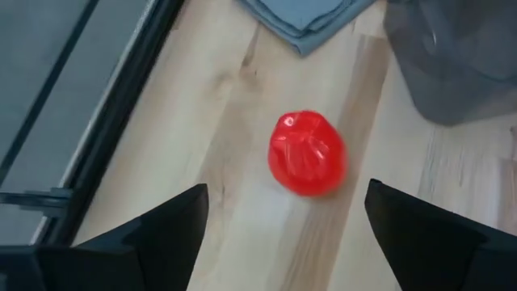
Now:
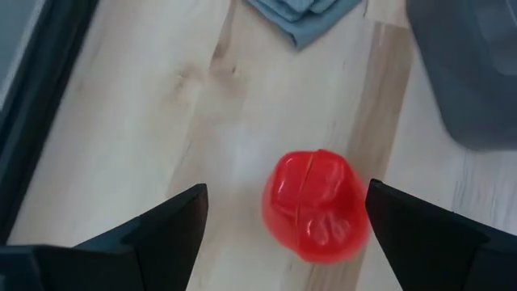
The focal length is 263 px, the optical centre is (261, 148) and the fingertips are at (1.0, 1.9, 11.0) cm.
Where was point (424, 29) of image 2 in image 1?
[398, 38]
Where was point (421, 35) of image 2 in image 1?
[395, 43]
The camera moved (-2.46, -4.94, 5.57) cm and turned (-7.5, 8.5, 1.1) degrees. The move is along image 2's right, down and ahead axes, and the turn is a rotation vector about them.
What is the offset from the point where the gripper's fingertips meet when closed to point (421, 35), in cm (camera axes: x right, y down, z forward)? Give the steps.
Same point in image 1: (395, 43)
Lens distortion: small
Corrected for the turn = (395, 43) rotated by (7.5, -8.5, -1.1) degrees = (353, 7)
Shift in x = 353 - 421 = -68 px
Pixels from centre = 353 - 261 = 92 px
Depth = (focal length * move right - pixels from centre * move ahead) / shift = (263 * (-2.46) - 92 * 5.57) / (-68) = (-646.98 - 512.44) / (-68) = -1159.42 / (-68) = 17.1 cm
Right of the camera ~ 10.6 cm
Down from the camera ~ -7.4 cm
From the fingertips = (right, down, depth) - fingertips = (10.6, -7.4, 17.1) - (1.0, 1.9, 11.0) = (9.6, -9.3, 6.1) cm
Between the fingers? no
